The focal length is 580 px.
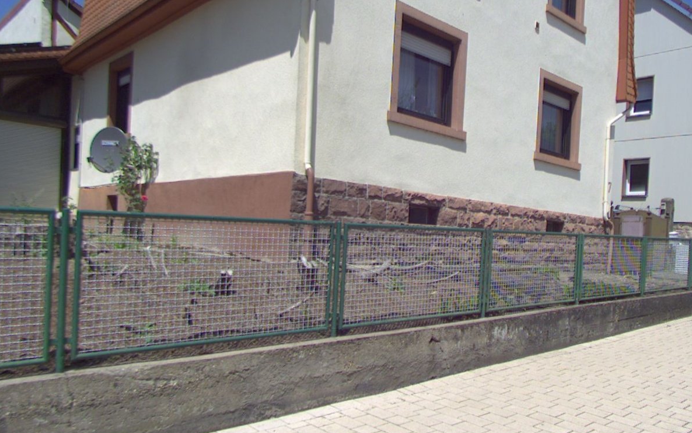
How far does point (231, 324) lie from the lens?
4.43 metres

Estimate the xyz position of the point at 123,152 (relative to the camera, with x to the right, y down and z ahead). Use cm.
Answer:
(-393, -108, 1089)

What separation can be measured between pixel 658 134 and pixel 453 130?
44.5 feet

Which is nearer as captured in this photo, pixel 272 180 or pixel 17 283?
pixel 17 283

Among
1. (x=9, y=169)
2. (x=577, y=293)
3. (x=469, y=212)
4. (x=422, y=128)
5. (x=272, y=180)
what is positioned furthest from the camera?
(x=9, y=169)

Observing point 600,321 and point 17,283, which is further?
point 600,321

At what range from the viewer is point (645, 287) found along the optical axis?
8.46 m

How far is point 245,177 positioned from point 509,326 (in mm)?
4237

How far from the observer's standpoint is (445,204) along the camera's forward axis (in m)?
9.33

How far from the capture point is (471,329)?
563 centimetres

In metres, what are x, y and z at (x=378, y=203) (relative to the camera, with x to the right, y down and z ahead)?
(0.49, -0.18, 8.37)

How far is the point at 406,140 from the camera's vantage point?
28.9 ft

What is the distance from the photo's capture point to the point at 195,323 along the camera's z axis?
4.41m

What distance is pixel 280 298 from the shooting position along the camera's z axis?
206 inches

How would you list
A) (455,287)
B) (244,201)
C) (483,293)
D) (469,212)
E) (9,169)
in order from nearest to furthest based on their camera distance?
(483,293) → (455,287) → (244,201) → (469,212) → (9,169)

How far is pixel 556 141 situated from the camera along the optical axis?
12483 mm

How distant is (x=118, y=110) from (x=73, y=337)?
34.8ft

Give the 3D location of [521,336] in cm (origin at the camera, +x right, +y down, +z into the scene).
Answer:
(193, 126, 617)

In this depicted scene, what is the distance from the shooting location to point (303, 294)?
5.03 metres

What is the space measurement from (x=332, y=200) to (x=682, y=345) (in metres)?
4.93

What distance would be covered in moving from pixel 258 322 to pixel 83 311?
1295 millimetres

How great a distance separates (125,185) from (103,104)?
11.7 ft
